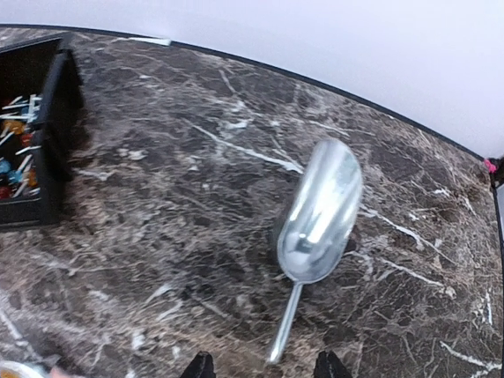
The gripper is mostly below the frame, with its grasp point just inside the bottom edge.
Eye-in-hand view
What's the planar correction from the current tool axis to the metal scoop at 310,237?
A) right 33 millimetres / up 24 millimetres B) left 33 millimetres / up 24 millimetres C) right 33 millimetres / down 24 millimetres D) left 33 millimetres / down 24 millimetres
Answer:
C
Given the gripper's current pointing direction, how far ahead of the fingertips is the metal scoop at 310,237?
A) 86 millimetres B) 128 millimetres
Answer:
B
